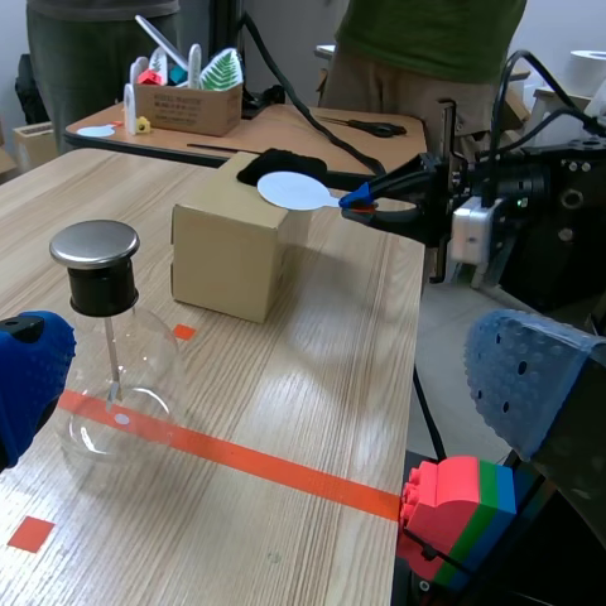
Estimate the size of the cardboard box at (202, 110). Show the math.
True span ≈ 20.6 cm
Edge pixels: (136, 110), (240, 110)
Apparent span = 240 − 136 = 104 px
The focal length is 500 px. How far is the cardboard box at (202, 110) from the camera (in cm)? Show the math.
Distance = focal length × true span ÷ apparent span = 500 × 20.6 ÷ 104 = 99.0 cm
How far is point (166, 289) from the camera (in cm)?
51.9
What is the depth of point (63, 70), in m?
1.223
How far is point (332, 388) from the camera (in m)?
0.413
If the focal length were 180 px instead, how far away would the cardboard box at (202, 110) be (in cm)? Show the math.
Distance = focal length × true span ÷ apparent span = 180 × 20.6 ÷ 104 = 35.7 cm
